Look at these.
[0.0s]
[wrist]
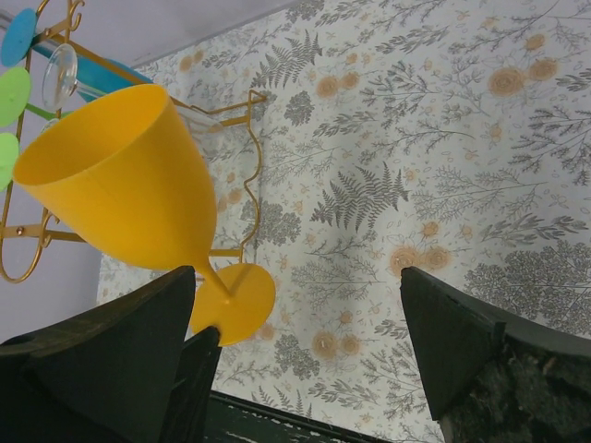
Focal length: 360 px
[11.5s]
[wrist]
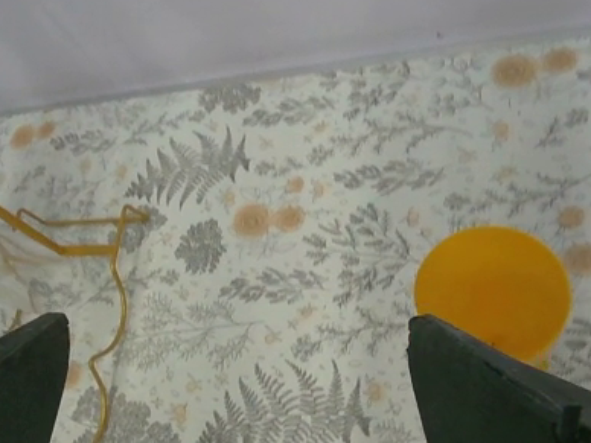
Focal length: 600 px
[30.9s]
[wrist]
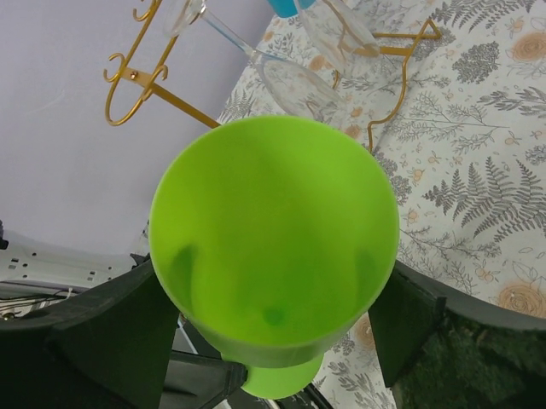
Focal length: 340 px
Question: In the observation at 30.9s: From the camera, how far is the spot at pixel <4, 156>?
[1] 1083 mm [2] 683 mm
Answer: [2]

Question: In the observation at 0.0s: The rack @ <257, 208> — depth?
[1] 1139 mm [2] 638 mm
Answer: [2]

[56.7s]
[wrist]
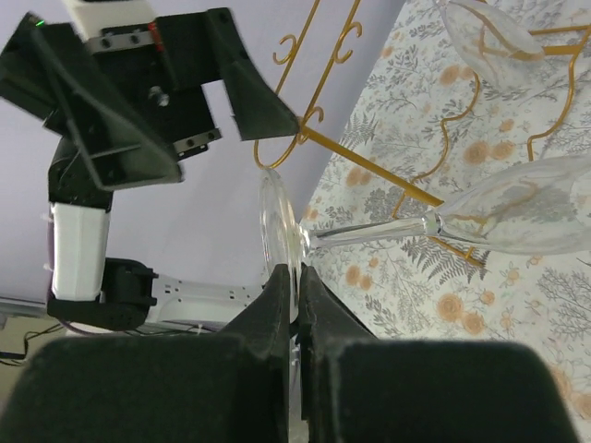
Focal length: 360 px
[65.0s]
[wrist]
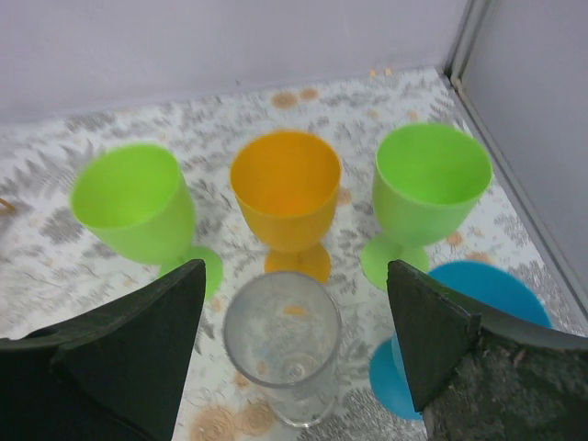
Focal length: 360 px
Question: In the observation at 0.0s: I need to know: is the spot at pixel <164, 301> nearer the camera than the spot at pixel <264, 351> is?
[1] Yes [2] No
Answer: [1]

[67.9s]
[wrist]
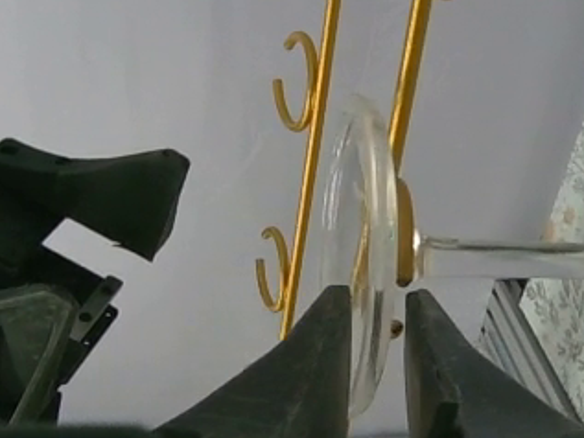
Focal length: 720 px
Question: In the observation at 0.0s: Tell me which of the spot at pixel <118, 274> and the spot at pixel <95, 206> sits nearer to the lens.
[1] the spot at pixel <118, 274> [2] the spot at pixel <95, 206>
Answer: [2]

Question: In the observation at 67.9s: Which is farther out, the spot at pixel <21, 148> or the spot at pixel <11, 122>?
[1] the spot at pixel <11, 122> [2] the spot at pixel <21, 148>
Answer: [1]

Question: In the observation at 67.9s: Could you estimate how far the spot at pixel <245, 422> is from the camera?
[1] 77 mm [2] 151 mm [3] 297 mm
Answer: [1]

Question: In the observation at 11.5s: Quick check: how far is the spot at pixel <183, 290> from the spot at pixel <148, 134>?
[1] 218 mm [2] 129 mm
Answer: [1]

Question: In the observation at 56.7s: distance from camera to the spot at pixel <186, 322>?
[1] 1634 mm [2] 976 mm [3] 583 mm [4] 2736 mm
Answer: [3]

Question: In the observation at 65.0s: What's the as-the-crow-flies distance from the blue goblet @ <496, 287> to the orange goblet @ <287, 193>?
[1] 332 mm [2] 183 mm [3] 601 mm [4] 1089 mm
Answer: [2]

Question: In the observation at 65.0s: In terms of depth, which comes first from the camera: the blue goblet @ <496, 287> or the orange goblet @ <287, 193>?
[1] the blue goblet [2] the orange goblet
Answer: [1]

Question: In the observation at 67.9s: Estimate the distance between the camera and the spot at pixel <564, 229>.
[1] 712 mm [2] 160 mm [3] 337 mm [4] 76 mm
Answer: [1]

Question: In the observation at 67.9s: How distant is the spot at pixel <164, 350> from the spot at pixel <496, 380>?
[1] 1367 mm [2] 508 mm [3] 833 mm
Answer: [3]

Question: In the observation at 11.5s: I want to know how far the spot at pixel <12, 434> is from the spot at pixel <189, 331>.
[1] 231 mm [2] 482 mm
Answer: [2]

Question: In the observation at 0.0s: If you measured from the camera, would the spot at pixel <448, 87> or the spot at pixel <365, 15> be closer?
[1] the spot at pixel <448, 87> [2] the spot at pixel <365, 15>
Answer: [1]

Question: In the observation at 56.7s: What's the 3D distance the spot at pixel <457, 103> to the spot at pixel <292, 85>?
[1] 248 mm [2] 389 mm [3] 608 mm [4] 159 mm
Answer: [2]

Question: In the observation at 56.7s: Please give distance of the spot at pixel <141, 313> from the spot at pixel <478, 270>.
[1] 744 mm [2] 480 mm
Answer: [2]

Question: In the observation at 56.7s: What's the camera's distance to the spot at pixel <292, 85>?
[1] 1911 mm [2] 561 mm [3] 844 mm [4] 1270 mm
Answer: [3]

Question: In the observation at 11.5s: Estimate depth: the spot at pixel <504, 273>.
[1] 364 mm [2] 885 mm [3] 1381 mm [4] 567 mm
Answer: [1]

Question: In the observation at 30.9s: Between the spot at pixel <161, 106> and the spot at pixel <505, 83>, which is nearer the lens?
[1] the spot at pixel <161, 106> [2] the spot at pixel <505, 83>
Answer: [2]

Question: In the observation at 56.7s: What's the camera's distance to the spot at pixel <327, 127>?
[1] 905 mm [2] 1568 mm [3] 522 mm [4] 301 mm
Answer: [1]

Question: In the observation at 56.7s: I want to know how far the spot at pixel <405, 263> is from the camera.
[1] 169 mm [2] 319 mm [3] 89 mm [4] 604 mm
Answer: [4]

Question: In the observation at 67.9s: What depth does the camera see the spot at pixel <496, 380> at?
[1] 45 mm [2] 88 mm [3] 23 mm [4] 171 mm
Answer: [2]

